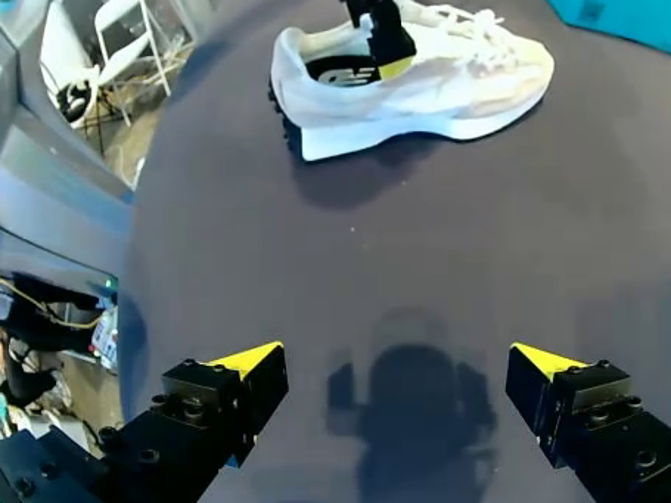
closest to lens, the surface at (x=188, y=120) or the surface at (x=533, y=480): surface at (x=533, y=480)
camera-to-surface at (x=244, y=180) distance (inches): 12.5
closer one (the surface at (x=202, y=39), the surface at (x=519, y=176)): surface at (x=519, y=176)
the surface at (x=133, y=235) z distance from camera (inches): 13.6
